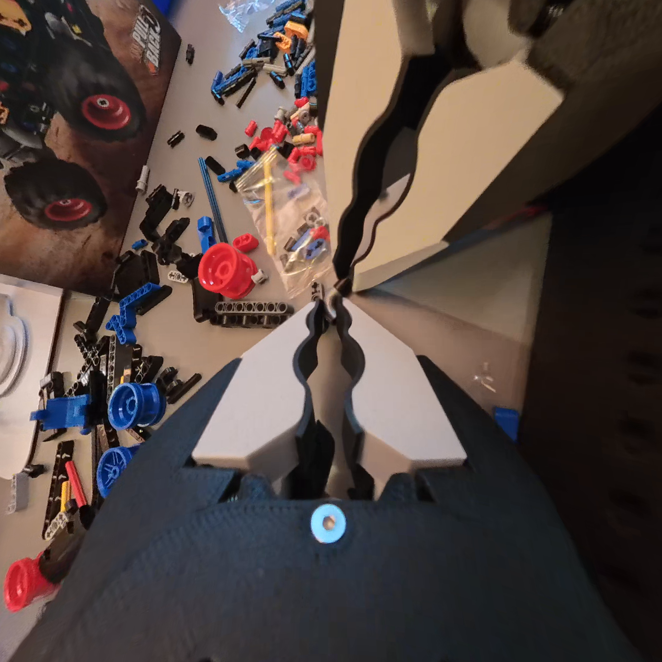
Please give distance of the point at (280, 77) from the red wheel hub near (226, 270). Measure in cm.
14.6 centimetres.
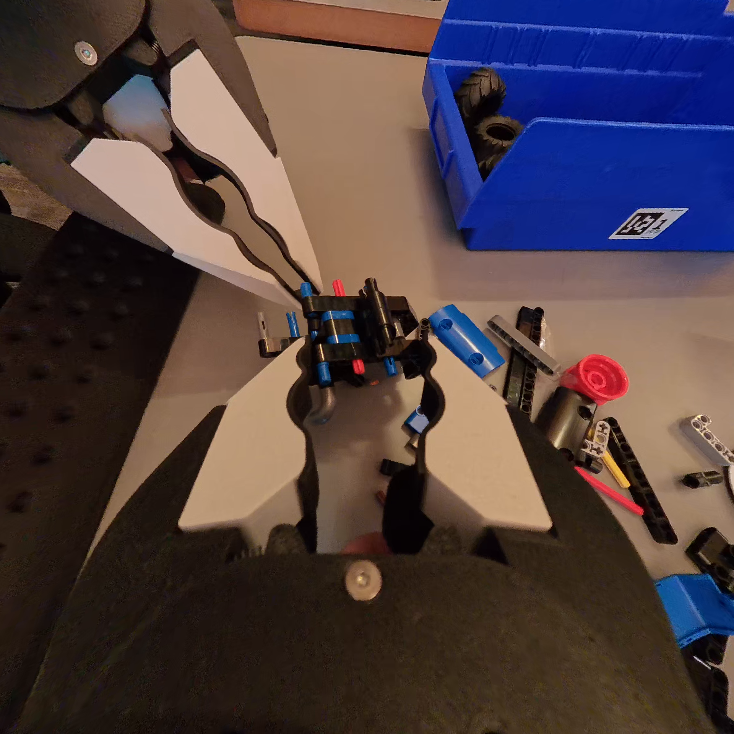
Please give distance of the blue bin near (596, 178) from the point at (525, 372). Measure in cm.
13.2 centimetres.
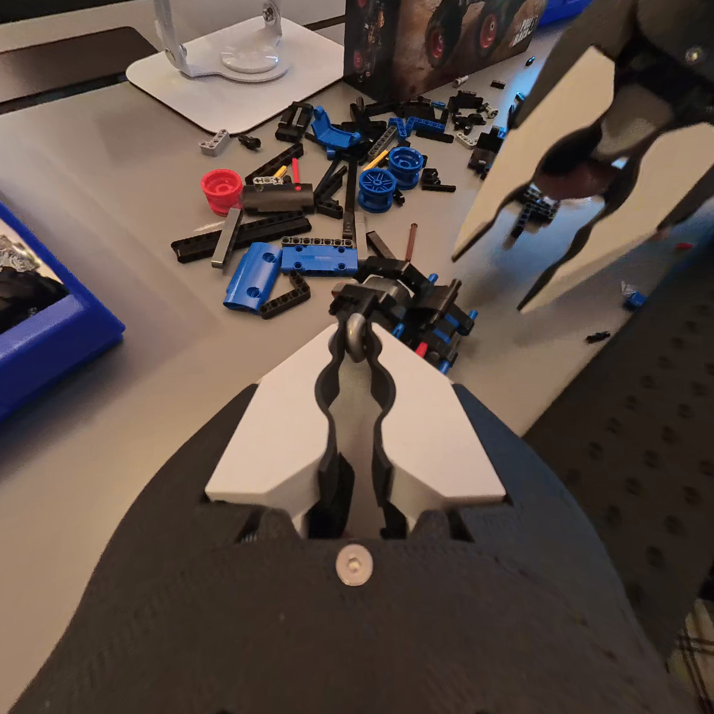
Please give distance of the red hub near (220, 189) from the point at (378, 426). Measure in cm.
24.6 centimetres.
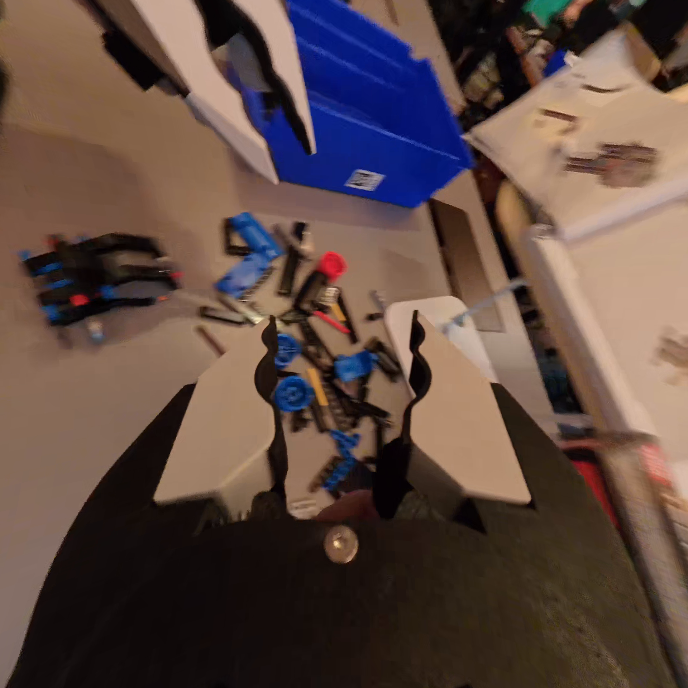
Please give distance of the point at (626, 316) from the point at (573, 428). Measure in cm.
47.5 centimetres.
